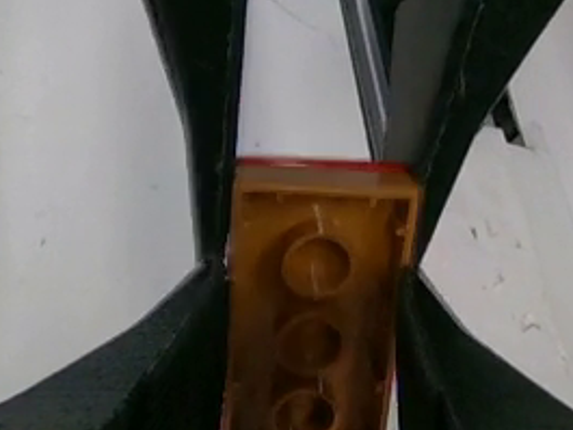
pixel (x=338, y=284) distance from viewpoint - 15.6 cm
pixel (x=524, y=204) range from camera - 56.3 cm
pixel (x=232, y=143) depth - 14.9 cm
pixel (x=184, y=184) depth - 47.9 cm
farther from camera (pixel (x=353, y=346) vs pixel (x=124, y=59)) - Pixel (x=124, y=59)
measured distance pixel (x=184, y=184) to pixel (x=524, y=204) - 23.3 cm
